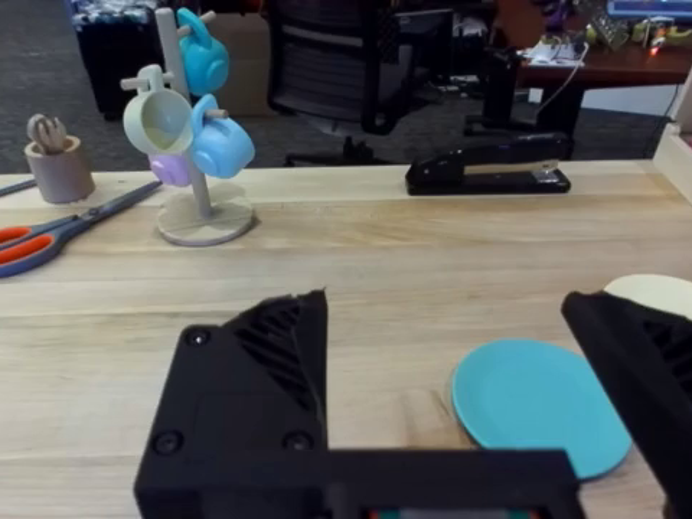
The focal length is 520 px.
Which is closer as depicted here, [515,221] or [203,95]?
[203,95]

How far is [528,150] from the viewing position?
1.940 ft

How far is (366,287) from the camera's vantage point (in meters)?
0.47

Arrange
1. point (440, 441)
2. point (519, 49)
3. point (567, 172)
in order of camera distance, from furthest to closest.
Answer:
point (519, 49) → point (567, 172) → point (440, 441)

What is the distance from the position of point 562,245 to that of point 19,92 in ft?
13.10

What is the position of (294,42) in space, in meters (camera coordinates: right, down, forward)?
(-0.191, -0.804, 1.950)

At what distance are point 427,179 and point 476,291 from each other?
0.18 meters

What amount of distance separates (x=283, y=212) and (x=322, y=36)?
1.45 meters

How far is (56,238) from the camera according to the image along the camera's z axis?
20.05 inches

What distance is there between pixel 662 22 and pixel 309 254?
145.1 cm

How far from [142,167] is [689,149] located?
97.23 inches

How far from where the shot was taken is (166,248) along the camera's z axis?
1.694 feet

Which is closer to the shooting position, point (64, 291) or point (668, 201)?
point (64, 291)

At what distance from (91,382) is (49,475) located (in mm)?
74

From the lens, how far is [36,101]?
336.4 centimetres

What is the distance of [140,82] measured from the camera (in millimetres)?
435

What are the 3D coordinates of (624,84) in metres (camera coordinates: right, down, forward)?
(0.723, -0.454, 1.395)

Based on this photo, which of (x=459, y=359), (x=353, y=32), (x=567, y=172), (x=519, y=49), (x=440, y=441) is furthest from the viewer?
(x=353, y=32)

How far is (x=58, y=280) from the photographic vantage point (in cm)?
47.4

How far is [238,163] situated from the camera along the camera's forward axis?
48.5cm

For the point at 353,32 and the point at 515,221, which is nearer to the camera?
the point at 515,221

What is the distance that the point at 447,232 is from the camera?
1.778ft

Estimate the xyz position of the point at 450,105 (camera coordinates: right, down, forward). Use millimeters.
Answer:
(644, -949, 3286)
